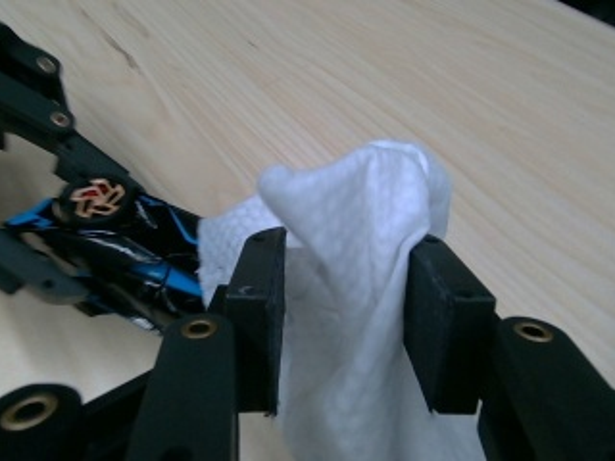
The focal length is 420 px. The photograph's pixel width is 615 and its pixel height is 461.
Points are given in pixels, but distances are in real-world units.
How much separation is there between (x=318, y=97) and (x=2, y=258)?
203 millimetres

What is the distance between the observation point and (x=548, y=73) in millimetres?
302

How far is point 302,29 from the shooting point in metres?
0.32

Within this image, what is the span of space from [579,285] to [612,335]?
0.03 meters

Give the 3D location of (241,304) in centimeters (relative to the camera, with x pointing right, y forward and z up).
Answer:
(-1.1, 6.9, -1.2)

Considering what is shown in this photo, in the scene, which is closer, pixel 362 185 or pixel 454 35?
pixel 362 185

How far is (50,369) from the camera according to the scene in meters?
0.17

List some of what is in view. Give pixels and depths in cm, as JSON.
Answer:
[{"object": "white wet wipe", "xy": [354, 210], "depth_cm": 9.9}]

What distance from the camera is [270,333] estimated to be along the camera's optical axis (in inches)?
2.79

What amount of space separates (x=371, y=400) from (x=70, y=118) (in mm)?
142

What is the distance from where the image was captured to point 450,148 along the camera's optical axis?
0.830 ft

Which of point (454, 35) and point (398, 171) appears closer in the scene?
point (398, 171)

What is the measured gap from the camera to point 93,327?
0.592 feet

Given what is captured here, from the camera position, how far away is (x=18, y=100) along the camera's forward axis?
0.14m

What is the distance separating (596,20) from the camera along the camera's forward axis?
13.78 inches

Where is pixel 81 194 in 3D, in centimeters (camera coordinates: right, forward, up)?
(-7.7, 13.9, 1.2)

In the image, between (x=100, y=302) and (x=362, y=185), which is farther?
(x=100, y=302)

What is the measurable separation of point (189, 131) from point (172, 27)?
116mm
